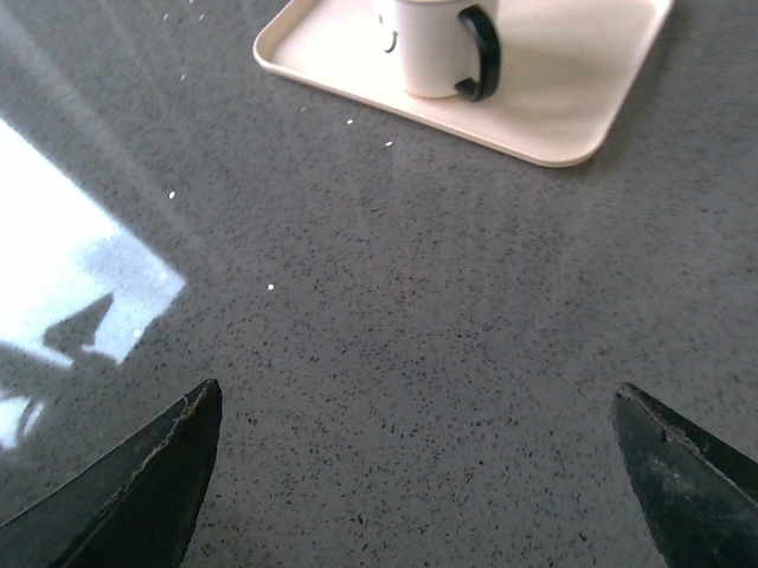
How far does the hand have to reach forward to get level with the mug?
About 25.0 cm.
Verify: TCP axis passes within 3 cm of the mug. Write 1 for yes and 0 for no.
0
